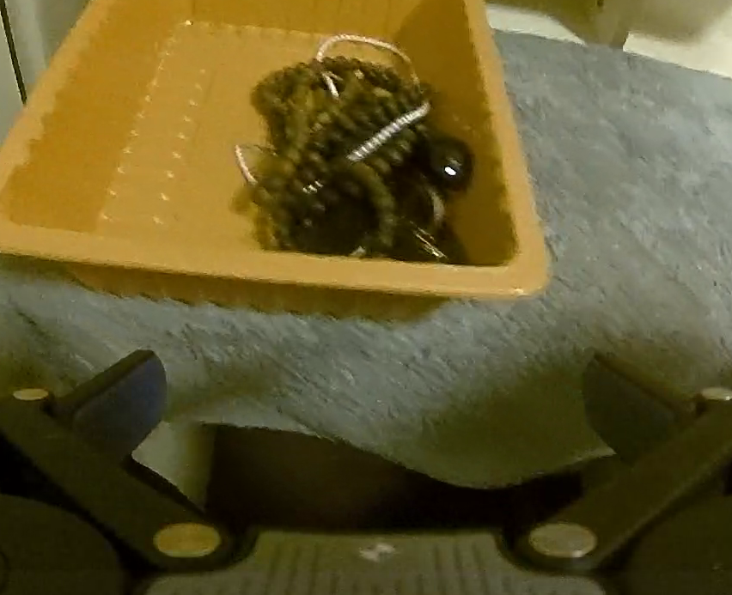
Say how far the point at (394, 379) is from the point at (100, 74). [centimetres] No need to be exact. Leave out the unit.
20

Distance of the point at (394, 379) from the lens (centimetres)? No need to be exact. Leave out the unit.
28

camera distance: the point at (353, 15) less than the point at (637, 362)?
nope

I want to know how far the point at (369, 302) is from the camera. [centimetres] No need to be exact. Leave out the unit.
26

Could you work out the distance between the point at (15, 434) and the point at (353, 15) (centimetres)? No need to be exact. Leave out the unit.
36

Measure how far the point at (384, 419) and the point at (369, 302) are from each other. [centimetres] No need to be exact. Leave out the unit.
6

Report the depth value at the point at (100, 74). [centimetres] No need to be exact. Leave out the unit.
28

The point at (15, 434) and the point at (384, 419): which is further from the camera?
point at (384, 419)

